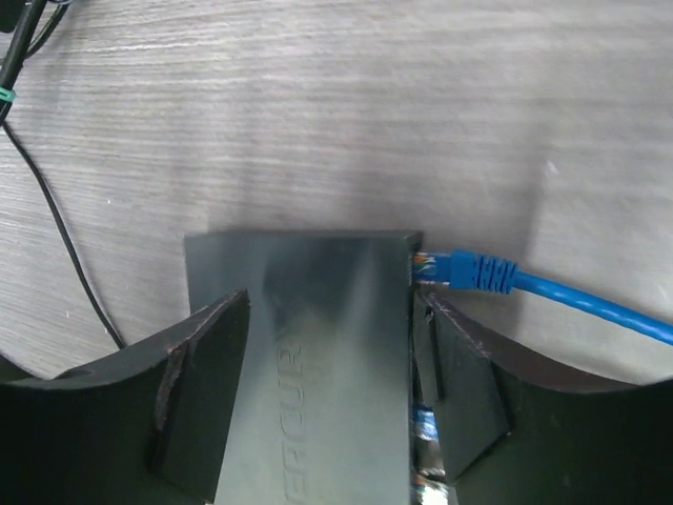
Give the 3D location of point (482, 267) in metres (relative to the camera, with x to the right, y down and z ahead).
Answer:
(0.052, 0.006, 0.149)

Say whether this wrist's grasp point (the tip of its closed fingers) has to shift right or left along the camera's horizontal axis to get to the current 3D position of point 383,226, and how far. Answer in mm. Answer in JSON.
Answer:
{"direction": "right", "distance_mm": 21}

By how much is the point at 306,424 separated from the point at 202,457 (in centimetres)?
7.8

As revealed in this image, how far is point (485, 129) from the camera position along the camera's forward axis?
0.15 meters

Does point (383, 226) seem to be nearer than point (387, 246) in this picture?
No

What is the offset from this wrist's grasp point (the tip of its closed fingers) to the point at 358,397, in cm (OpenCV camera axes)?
(1.0, 3.7, 0.7)

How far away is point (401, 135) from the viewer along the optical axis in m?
0.16

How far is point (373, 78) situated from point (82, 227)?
0.19m

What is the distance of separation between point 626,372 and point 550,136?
0.09 meters

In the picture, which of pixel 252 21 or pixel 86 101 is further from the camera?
pixel 86 101

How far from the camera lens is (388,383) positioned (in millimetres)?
151

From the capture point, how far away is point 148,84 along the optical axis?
0.21 meters

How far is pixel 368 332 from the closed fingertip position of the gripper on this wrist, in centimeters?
1.8

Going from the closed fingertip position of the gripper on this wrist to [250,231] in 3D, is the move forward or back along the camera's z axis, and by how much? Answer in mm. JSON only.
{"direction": "forward", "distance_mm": 45}

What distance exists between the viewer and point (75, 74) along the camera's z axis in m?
0.23

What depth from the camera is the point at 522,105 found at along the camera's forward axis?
0.468 ft

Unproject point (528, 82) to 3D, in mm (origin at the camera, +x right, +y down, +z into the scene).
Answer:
(66, -58, 141)

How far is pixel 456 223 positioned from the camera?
0.515 feet

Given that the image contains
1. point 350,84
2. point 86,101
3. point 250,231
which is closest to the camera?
point 350,84

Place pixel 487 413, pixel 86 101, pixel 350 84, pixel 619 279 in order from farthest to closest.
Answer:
pixel 86 101 > pixel 350 84 > pixel 619 279 > pixel 487 413

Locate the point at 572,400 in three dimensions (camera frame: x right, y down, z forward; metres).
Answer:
(0.028, 0.017, 0.048)

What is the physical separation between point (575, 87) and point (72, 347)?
30.2cm

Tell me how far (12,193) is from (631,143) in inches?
13.06

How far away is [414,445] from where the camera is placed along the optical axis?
16.5 cm

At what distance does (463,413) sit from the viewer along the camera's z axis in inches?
3.48

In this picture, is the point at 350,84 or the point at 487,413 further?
the point at 350,84

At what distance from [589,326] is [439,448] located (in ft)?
0.25
